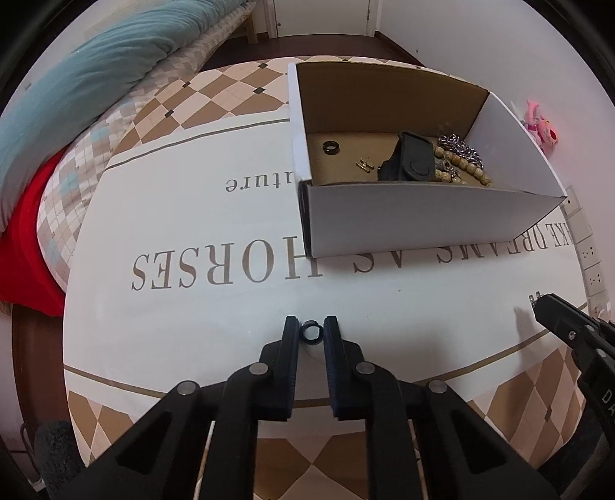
Identify the one closer to the camera: the point at <249, 359> or the point at <221, 140>.

point at <249, 359>

Identify the one closer to the camera: the point at <444, 399> or the point at <198, 257>.

point at <444, 399>

What depth does the camera see the point at <303, 312> at in m?

0.134

How far are the point at <303, 312> and the point at <221, 140> from each other in m?

0.171

depth from camera for the point at <133, 385>
(Unit: m)

0.115

